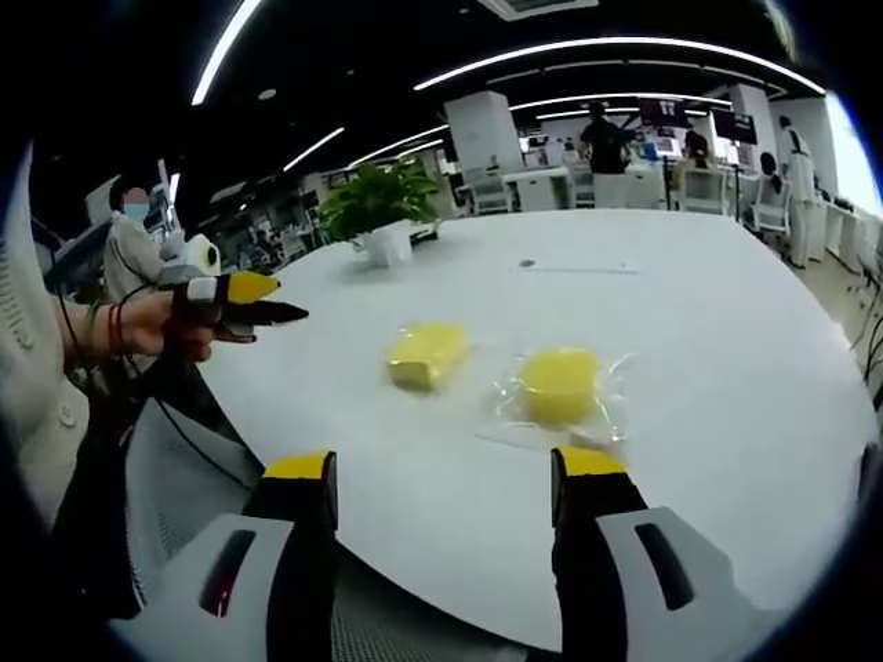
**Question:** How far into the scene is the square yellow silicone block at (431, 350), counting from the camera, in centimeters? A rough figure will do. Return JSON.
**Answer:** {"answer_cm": 36}

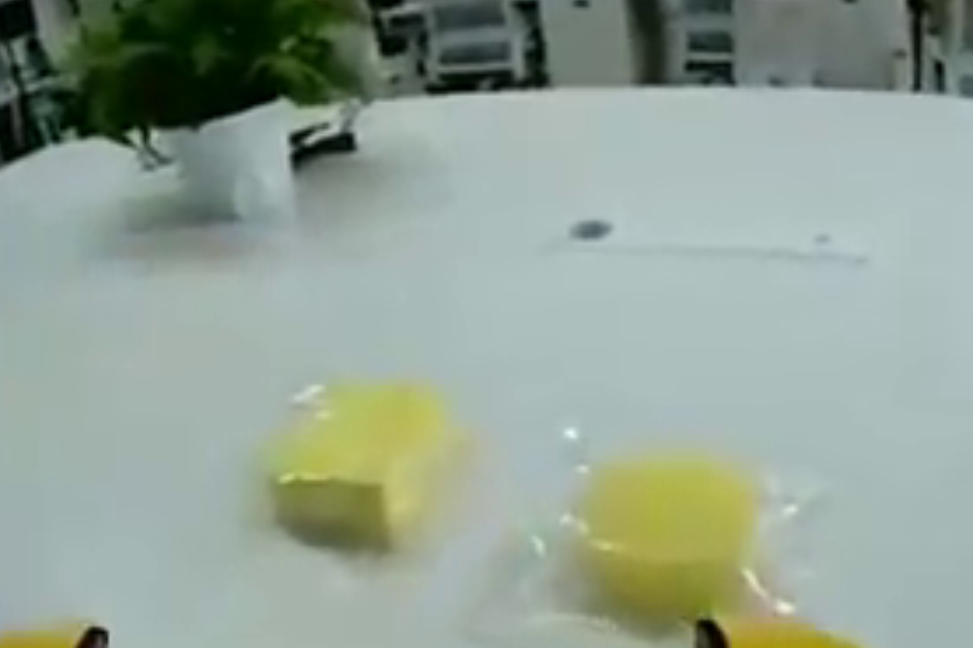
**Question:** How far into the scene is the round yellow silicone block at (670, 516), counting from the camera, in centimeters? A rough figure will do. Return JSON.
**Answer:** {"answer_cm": 30}

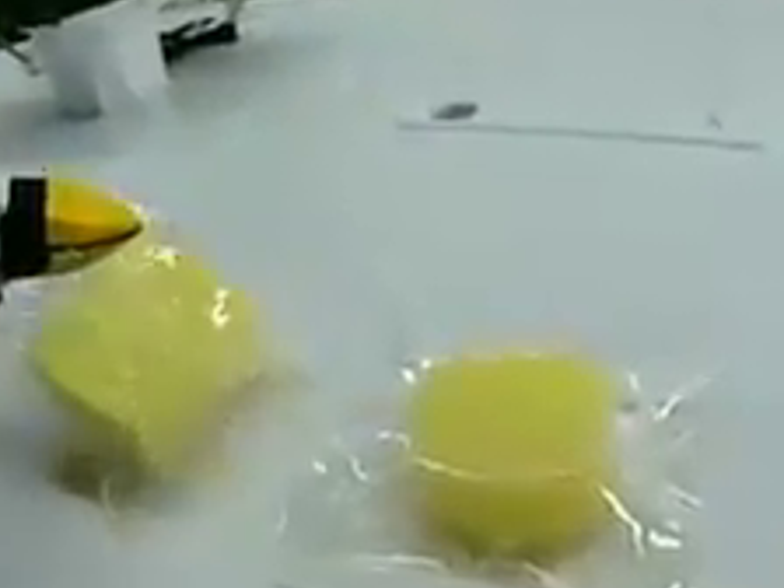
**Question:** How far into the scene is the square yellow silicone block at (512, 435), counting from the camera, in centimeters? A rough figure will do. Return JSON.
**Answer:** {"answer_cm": 25}

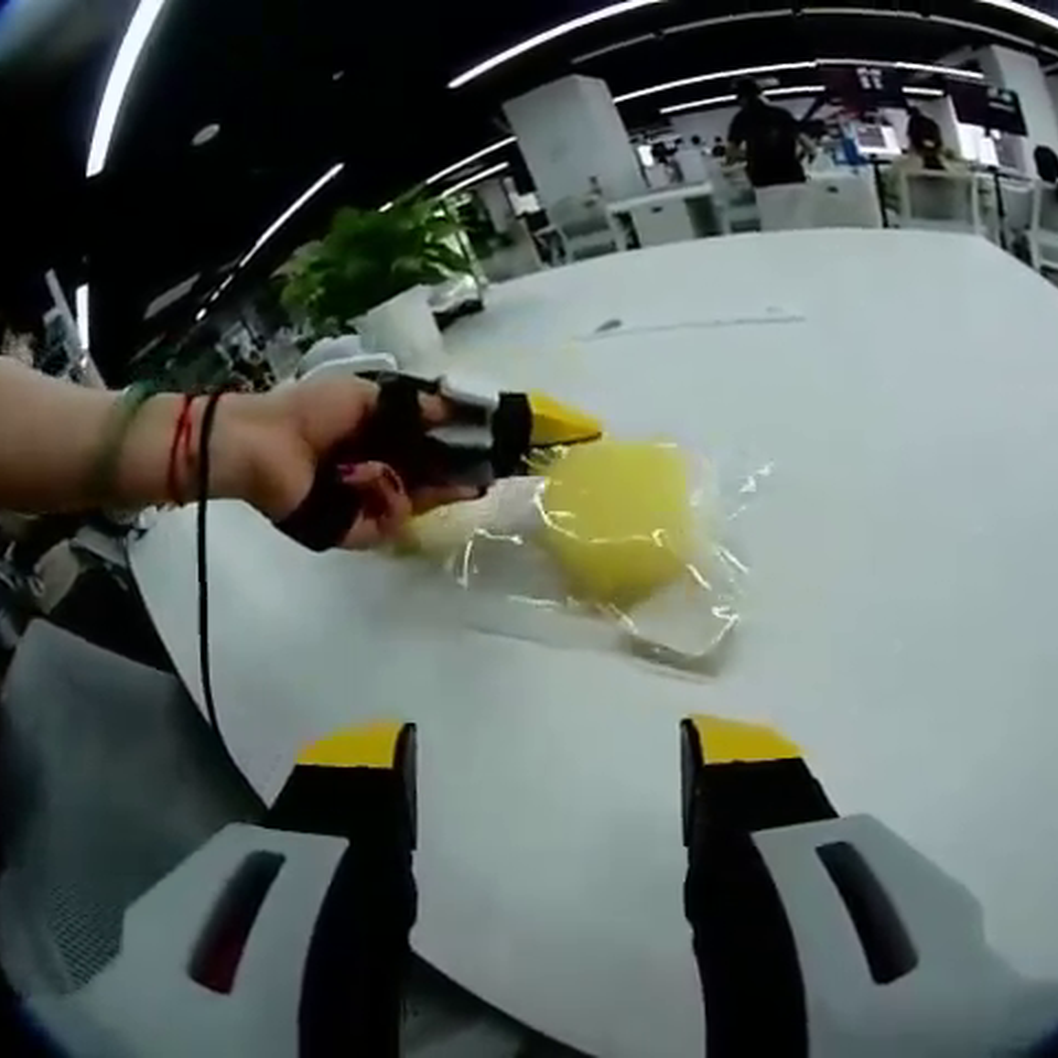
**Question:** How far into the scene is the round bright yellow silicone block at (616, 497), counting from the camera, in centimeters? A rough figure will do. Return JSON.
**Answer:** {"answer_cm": 23}

